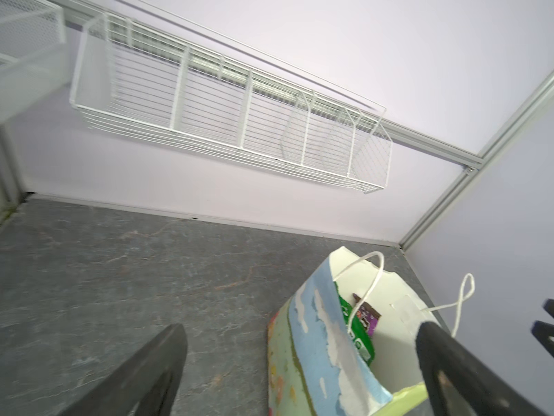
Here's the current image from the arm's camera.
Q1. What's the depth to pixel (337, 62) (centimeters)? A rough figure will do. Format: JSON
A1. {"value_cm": 49}

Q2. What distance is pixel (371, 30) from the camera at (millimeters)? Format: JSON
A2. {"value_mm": 457}

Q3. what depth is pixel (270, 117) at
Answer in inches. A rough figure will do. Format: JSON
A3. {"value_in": 22}

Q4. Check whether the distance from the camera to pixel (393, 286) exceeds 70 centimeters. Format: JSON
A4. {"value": false}

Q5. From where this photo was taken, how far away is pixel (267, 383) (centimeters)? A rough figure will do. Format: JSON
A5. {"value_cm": 45}

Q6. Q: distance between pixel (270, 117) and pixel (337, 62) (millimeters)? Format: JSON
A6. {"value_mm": 182}

